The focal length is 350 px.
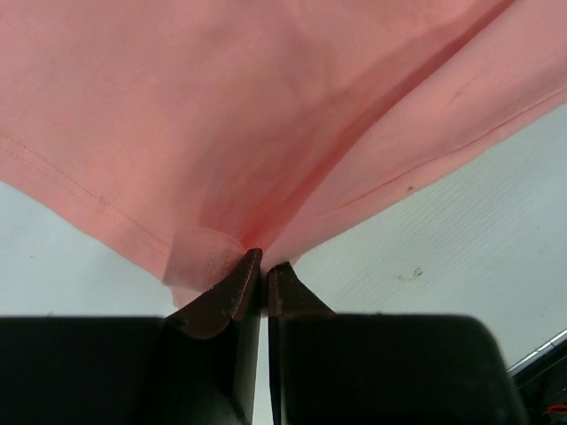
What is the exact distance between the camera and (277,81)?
0.17 m

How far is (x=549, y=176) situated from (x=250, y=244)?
18.9 cm

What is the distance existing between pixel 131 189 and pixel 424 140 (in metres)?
0.16

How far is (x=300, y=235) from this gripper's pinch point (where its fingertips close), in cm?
5.0

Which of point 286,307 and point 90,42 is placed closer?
point 286,307

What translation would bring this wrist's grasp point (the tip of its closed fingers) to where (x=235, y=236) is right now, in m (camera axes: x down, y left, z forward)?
(-0.006, 0.021, 0.057)

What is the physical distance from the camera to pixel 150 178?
0.19 m

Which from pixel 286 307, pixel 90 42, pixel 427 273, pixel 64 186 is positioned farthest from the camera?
pixel 427 273

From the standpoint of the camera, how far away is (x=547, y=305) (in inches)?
10.09

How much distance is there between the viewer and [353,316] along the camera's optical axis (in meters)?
0.04

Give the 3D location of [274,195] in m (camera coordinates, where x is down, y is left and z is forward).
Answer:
(-0.013, 0.003, 0.196)

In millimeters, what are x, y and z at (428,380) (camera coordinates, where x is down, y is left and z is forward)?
(14, -13, 30)

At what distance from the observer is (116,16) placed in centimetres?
16.0

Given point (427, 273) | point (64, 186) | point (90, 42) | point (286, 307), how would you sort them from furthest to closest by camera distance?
point (427, 273)
point (64, 186)
point (90, 42)
point (286, 307)

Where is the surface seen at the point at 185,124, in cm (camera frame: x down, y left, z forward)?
(-4.9, 4.9, 18.1)

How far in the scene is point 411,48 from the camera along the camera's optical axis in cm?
16.5

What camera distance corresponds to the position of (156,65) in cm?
16.9

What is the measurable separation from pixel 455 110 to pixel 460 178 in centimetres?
5.0

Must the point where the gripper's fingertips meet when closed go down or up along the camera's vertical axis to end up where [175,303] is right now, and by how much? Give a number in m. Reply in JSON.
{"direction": "down", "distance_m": 0.040}

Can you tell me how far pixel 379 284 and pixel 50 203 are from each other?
0.21m

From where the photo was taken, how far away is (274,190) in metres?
0.20

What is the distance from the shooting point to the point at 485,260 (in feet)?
0.77

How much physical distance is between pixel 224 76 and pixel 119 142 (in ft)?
0.22

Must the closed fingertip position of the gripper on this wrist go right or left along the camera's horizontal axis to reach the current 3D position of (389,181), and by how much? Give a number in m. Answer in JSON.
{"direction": "right", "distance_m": 0.063}

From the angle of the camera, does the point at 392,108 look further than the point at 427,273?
No

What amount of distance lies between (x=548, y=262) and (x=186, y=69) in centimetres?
26.6

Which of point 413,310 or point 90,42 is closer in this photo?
point 90,42
